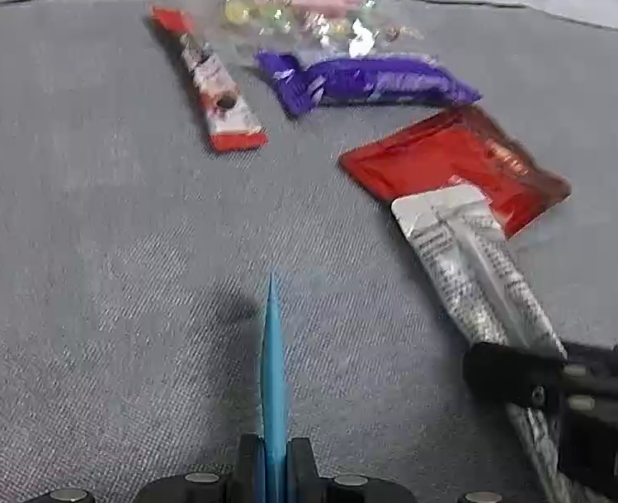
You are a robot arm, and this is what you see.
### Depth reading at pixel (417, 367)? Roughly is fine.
21 centimeters

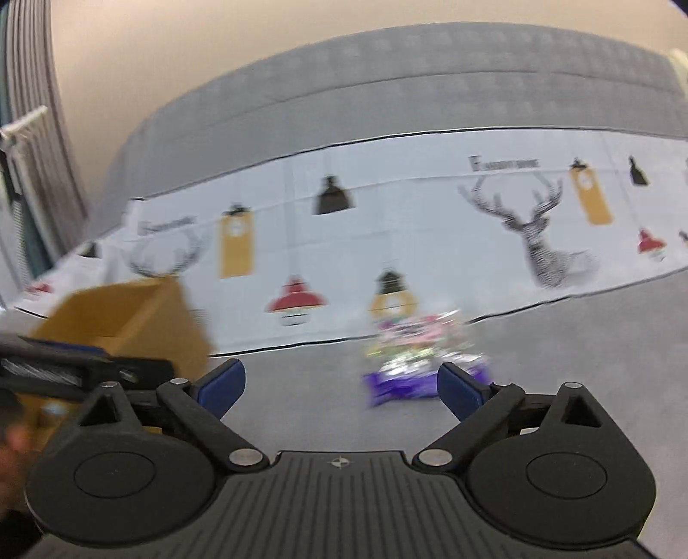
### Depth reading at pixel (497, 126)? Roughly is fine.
47 centimeters

